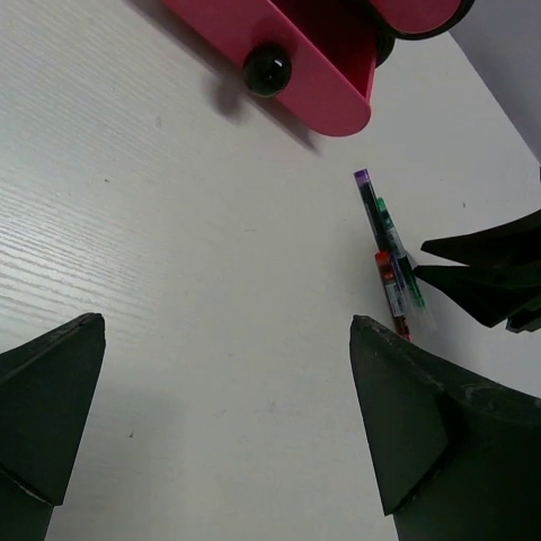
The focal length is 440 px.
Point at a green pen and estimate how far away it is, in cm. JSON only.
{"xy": [398, 250], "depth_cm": 39.8}
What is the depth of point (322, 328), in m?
0.330
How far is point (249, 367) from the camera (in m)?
0.281
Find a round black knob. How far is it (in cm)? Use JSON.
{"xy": [267, 64], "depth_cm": 26.4}
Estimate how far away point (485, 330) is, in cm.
51.9
